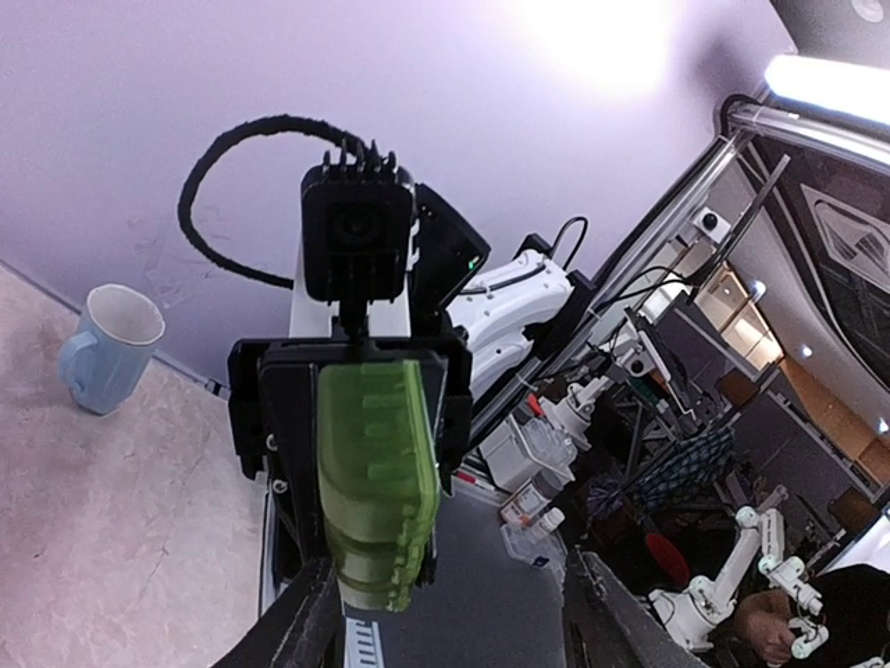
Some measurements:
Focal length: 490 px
how far ahead along the gripper direction is the pale blue mug -> 0.254 m
Horizontally speaking, is the pale blue mug right of the tool tip? -> no
